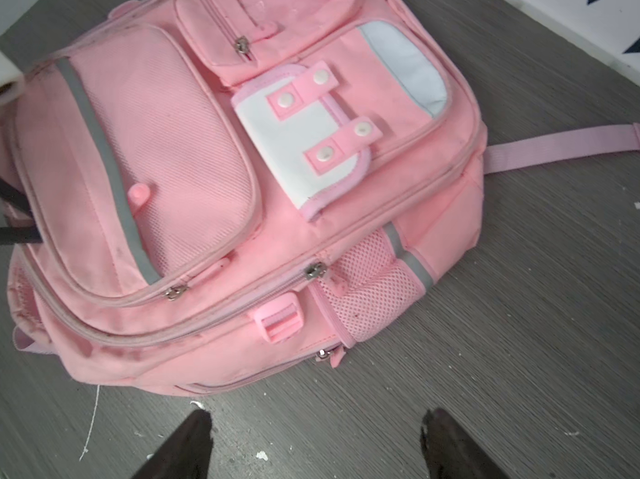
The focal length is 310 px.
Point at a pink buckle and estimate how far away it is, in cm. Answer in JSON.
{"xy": [279, 324], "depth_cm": 21.8}
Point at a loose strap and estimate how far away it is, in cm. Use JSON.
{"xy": [567, 146], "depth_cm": 30.5}
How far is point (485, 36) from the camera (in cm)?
34.2
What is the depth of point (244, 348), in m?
0.220
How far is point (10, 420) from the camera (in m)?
0.313
